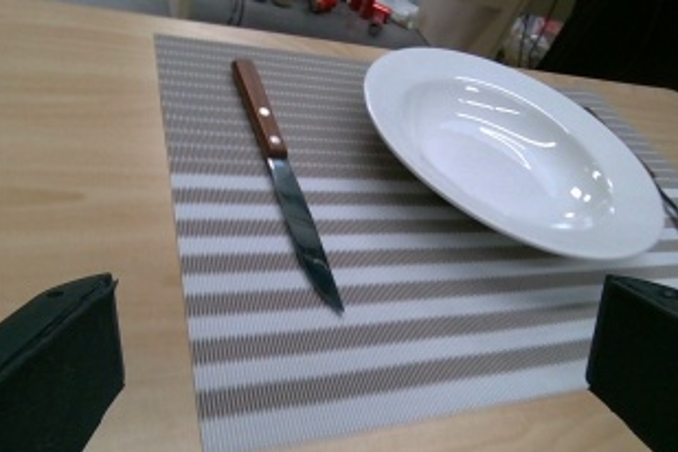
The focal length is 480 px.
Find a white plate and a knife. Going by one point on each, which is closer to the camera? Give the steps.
White plate: pixel (501, 143), depth ≈ 35.6 cm
Knife: pixel (299, 222), depth ≈ 25.5 cm
Compare the depths: 25.5 < 35.6
Closer to the camera: knife
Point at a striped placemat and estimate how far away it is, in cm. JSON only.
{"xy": [461, 334], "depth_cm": 23.9}
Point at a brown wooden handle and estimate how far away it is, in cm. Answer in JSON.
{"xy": [249, 82], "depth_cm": 31.8}
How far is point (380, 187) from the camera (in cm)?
29.8
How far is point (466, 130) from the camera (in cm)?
35.4
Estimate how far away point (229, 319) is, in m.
0.21
